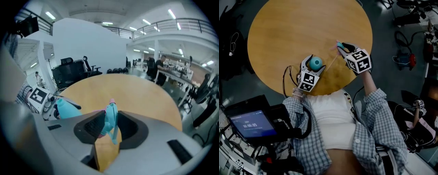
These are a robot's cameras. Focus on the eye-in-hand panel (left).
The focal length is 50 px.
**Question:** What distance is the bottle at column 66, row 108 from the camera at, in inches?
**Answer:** That's 4.7 in.

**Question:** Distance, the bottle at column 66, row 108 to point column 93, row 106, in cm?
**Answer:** Roughly 16.6 cm.

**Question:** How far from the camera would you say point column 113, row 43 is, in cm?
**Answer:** Point column 113, row 43 sits about 218.9 cm away.

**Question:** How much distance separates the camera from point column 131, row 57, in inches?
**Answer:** Close to 154.0 in.

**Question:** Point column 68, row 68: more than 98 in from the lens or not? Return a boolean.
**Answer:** false

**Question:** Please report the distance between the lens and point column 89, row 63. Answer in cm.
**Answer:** It's about 217.4 cm away.

